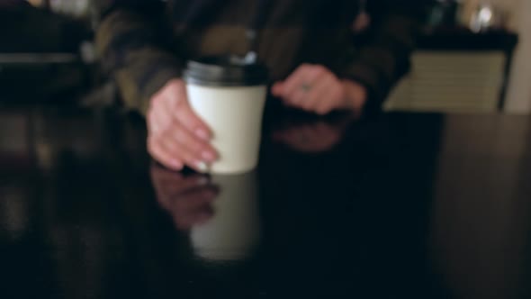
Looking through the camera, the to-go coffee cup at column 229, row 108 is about 757 millimetres away.
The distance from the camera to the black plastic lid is 728 millimetres.
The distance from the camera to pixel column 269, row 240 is 644 millimetres.
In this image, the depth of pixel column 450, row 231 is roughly 663 millimetres.
